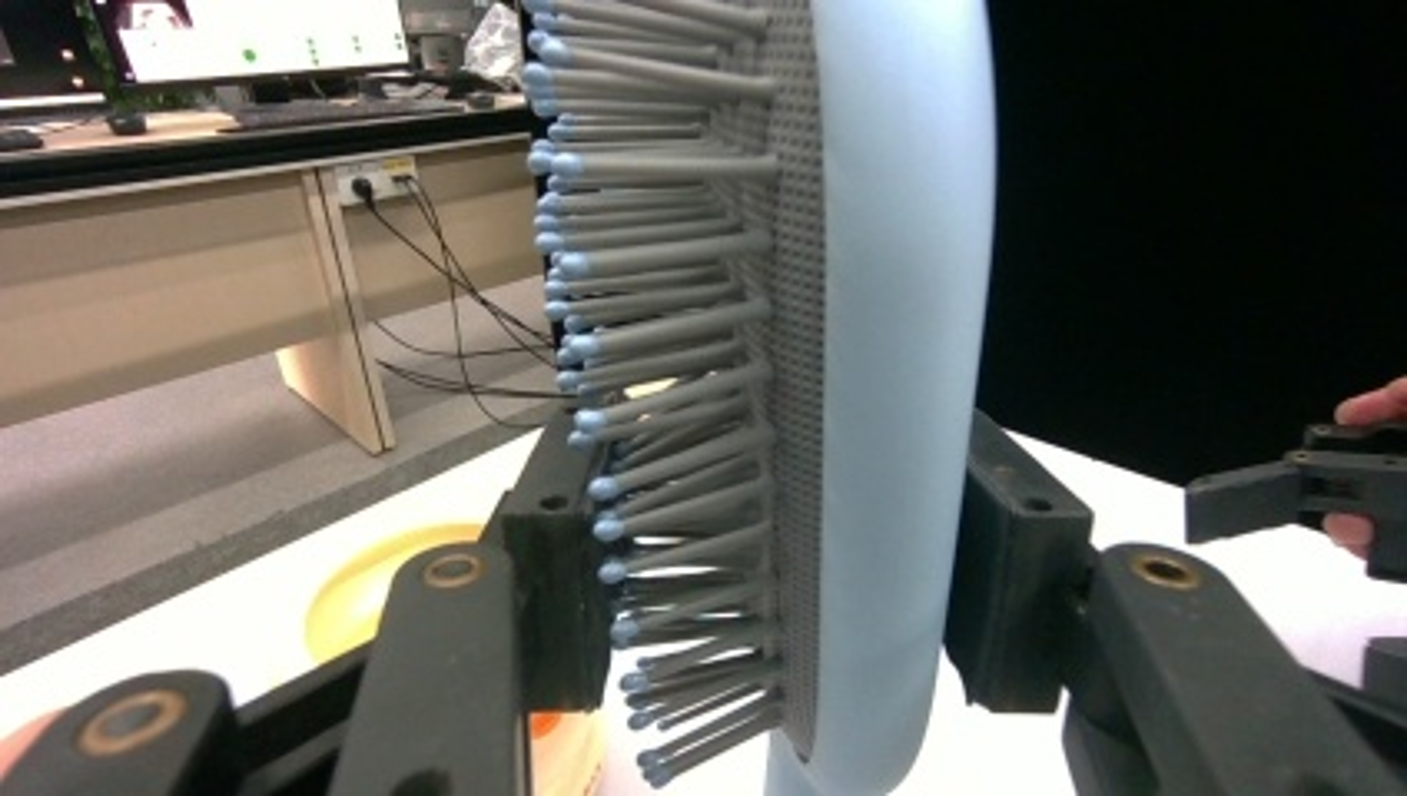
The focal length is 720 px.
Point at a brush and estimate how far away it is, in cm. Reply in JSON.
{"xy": [764, 157], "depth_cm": 6.8}
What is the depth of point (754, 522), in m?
0.080
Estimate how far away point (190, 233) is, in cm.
132.6
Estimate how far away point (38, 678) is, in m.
0.354
